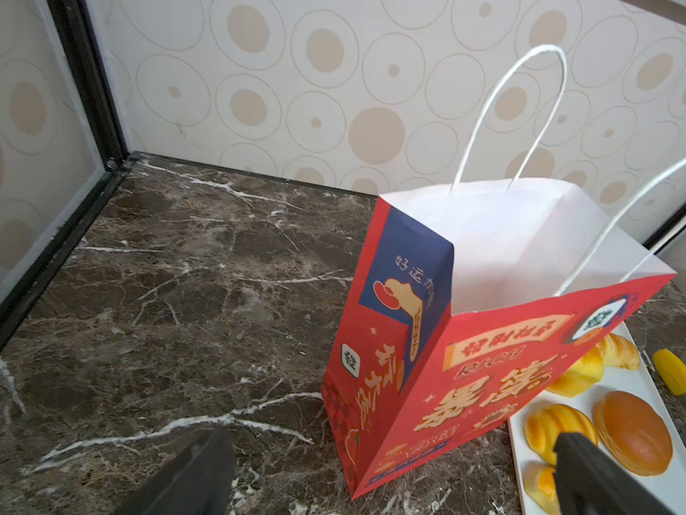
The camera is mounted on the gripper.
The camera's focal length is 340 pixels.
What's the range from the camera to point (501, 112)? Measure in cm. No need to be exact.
Approx. 58 centimeters
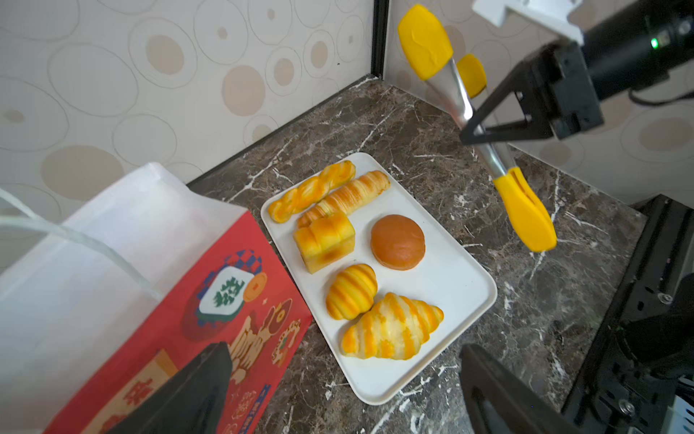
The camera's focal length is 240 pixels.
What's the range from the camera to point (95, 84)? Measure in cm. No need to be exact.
Approx. 39 centimeters
